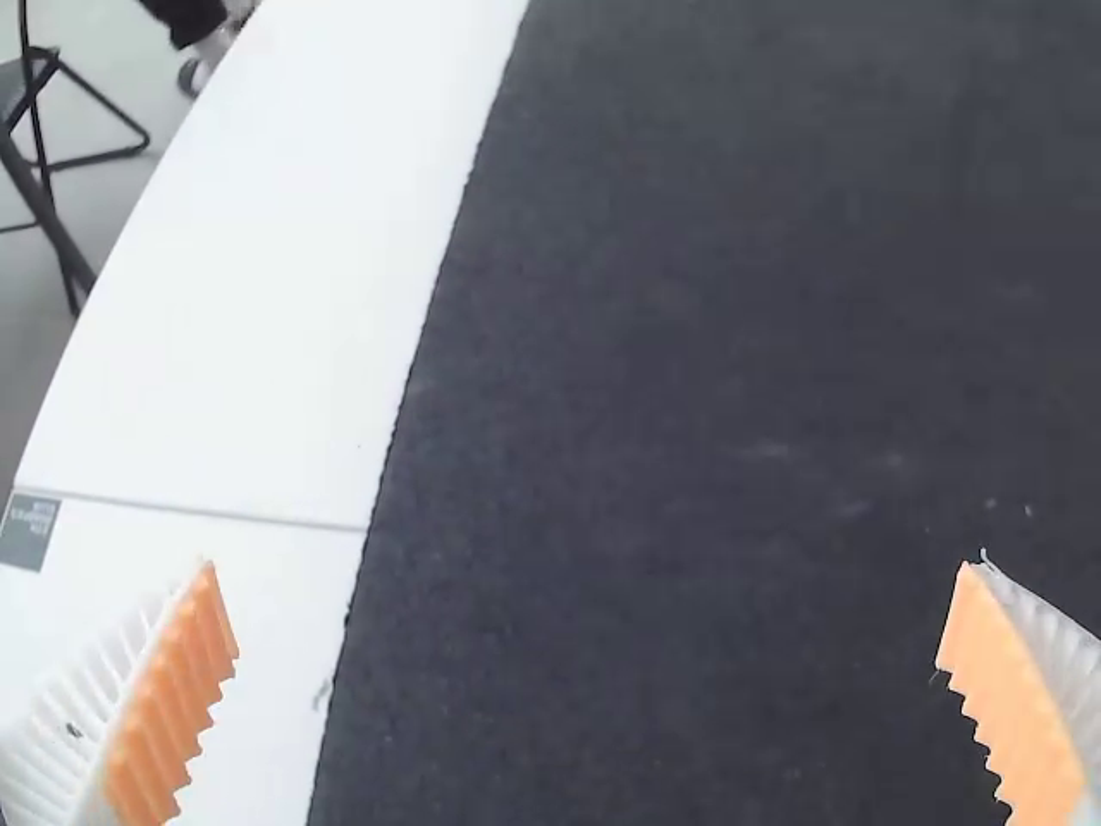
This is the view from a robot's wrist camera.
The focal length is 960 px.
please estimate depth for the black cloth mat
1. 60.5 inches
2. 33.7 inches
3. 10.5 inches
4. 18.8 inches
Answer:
4.
